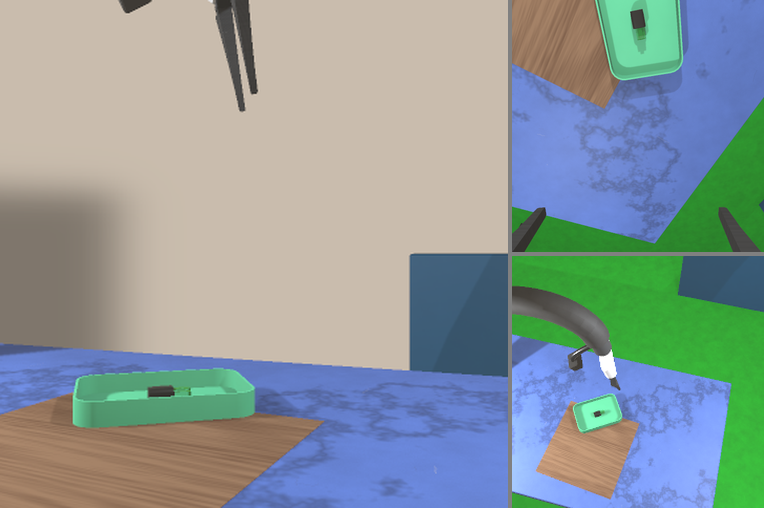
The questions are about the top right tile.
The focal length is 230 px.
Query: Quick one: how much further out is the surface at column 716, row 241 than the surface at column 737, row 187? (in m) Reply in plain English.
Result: 0.282 m.
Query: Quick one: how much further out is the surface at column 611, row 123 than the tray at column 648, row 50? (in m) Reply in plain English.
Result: 0.058 m.
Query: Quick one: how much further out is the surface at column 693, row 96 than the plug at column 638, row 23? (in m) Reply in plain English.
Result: 0.070 m.
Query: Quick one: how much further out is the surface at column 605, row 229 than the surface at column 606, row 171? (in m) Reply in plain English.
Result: 0.076 m.
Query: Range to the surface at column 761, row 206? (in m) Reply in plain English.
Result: Close to 1.716 m.
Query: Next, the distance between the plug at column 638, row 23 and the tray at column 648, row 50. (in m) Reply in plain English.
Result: approx 0.042 m
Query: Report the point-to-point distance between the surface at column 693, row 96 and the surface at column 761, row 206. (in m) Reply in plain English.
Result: Around 1.723 m, point to point.
